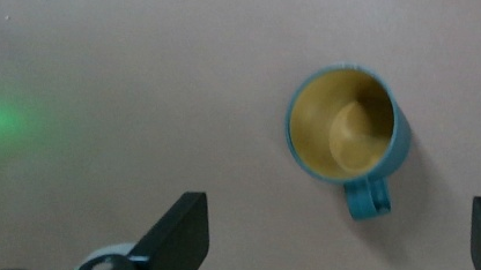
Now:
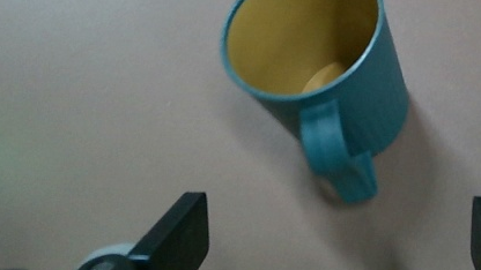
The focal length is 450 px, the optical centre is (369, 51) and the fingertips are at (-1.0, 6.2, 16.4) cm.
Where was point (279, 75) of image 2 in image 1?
[317, 129]
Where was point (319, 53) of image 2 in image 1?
[343, 100]
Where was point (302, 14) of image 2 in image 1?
[332, 88]
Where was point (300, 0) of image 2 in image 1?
[331, 83]
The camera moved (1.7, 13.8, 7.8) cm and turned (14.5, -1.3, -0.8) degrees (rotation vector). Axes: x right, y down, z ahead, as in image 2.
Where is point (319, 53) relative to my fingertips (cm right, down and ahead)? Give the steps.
Match in image 1: (343, 100)
Lens distortion: small
Corrected for the turn = (343, 100) rotated by (-14.5, 1.3, 0.8) degrees = (350, 221)
Shift in y = 221 - 53 = 168 px
Pixels from centre = 221 - 51 = 170 px
Depth = (focal length * move down - pixels from centre * move ahead) / shift = (450 * 13.8 - 170 * 7.8) / 168 = (6210 - 1326) / 168 = 4884 / 168 = 29.1 cm
Right of the camera = (x - centre x) * depth / focal length = (319 - 369) * 29.1 / 450 = -3.2 cm
Down from the camera = (y - centre y) * depth / focal length = (53 - 51) * 29.1 / 450 = 0.1 cm
From the fingertips = (right, down, depth) - fingertips = (-3.2, 0.1, 29.1) - (-1.0, 6.2, 16.4) = (-2.2, -6.1, 12.7) cm
Between the fingers? no
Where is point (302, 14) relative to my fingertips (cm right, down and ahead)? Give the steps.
Match in image 1: (332, 88)
Lens distortion: small
Corrected for the turn = (332, 88) rotated by (-14.5, 1.3, 0.8) degrees = (339, 207)
Shift in y = 207 - 14 = 193 px
Pixels from centre = 207 - 51 = 156 px
Depth = (focal length * move down - pixels from centre * move ahead) / shift = (450 * 13.8 - 156 * 7.8) / 193 = (6210 - 1216.8) / 193 = 4993.2 / 193 = 25.9 cm
Right of the camera = (x - centre x) * depth / focal length = (302 - 369) * 25.9 / 450 = -3.9 cm
Down from the camera = (y - centre y) * depth / focal length = (14 - 51) * 25.9 / 450 = -2.1 cm
From the fingertips = (right, down, depth) - fingertips = (-3.9, -2.1, 25.9) - (-1.0, 6.2, 16.4) = (-2.9, -8.3, 9.5) cm
Between the fingers? no
